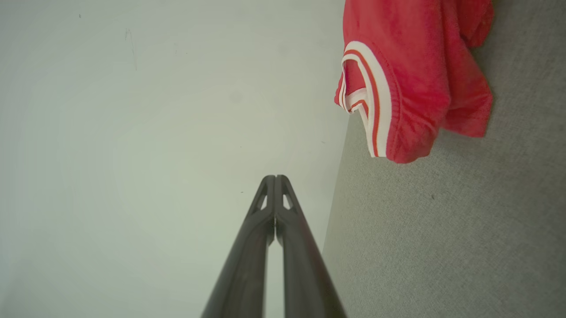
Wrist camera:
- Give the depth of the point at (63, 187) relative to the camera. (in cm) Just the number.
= 67.8
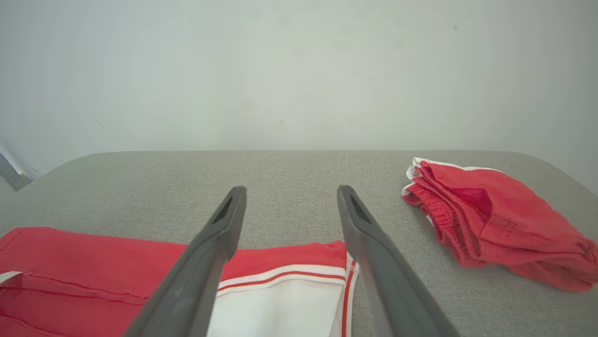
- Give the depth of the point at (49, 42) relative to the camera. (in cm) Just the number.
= 56.6
